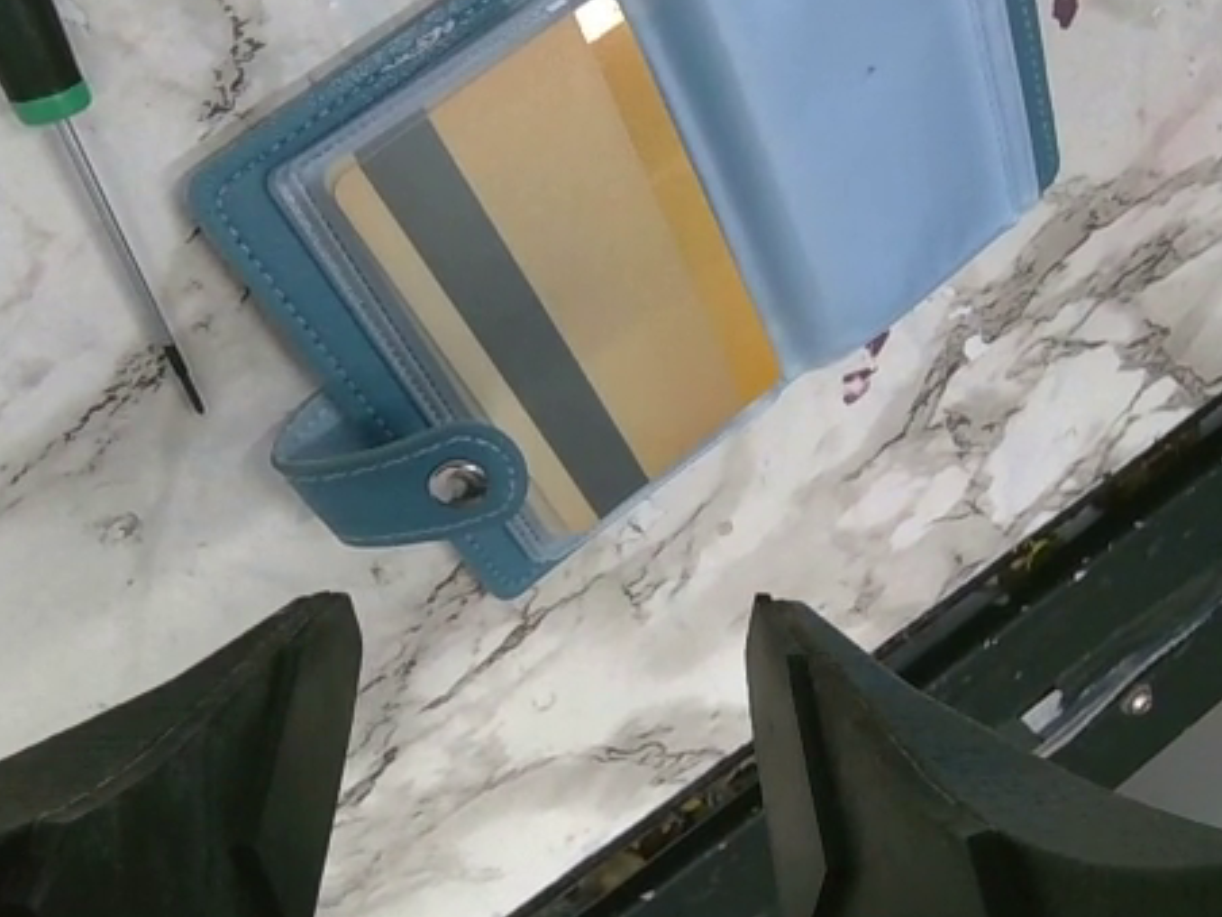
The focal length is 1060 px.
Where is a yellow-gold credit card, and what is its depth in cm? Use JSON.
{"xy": [539, 225], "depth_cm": 17.8}
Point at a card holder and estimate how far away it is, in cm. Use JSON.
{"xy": [706, 136], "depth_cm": 18.5}
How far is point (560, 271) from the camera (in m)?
0.184
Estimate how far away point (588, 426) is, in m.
0.202
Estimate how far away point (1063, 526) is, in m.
0.315
